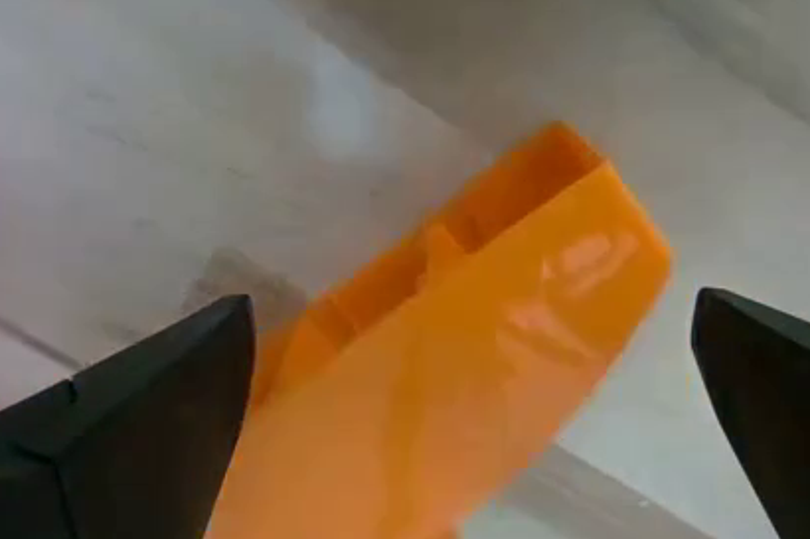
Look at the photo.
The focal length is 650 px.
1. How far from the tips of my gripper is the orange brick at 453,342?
0.008 meters
